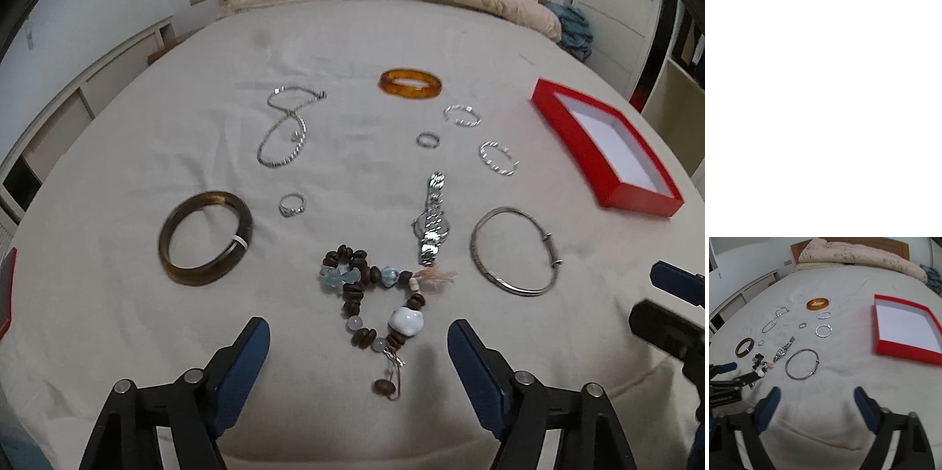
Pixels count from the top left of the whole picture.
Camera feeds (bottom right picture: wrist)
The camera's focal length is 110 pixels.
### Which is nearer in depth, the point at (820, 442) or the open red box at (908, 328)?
The point at (820, 442).

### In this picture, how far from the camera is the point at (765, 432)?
12.4 centimetres.

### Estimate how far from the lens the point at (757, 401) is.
16.5 centimetres.

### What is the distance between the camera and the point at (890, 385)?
15.1 centimetres.

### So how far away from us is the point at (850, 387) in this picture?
16.3 centimetres.

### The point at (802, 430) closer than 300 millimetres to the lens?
Yes.

